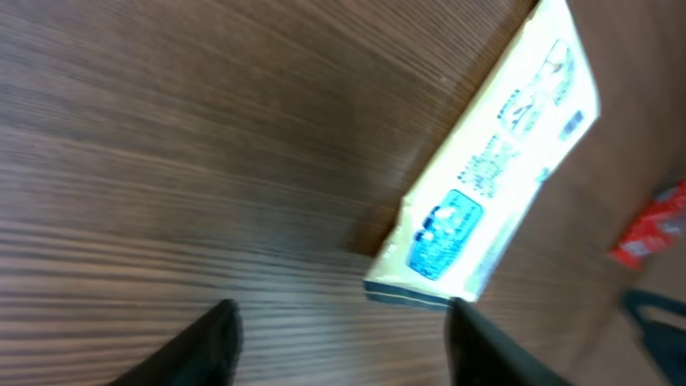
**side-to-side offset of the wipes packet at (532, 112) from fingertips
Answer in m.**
Right 0.122 metres

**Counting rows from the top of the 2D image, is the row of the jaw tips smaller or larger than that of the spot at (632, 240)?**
Larger

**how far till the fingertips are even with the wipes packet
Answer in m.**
Around 0.154 metres

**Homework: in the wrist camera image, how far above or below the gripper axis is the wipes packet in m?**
Up 0.021 metres

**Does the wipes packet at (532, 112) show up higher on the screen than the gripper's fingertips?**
Yes

